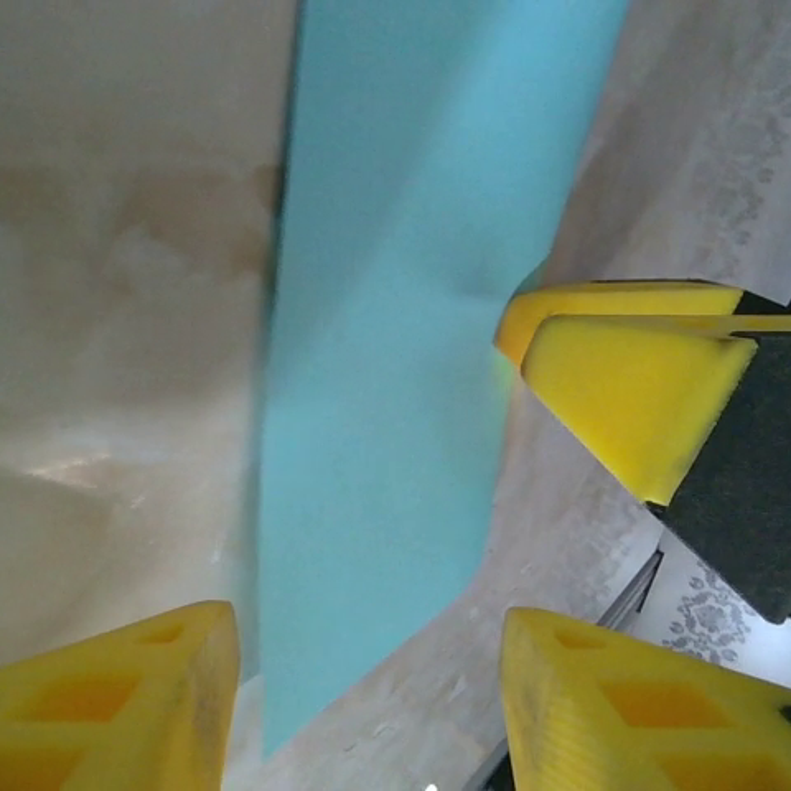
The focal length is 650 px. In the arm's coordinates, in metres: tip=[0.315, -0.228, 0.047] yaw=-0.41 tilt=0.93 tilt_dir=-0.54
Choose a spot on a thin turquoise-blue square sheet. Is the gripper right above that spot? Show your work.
Thin turquoise-blue square sheet: pixel (444, 111)
Spot straight below the gripper: (217, 539)
Offset right in the picture ≈ 0.060 m
Offset up in the picture ≈ 0.062 m
Picture right, in the arm's axes = (cos(yaw), sin(yaw)) = (cos(-0.41), sin(-0.41)) = (0.917, -0.399)
Picture up, in the arm's axes = (-sin(yaw), cos(yaw)) = (0.399, 0.917)
Move = offset right × picture right + offset up × picture up = 0.060 × (0.917, -0.399) + 0.062 × (0.399, 0.917) = (0.080, 0.033) m
Target = tip + move = (0.315, -0.228) + (0.080, 0.033) = (0.395, -0.195) m
Length of the move = √(0.080² + 0.033²) = 0.087 m
Lined up (within 0.02 m)? 0.087 ≥ 0.02, so no
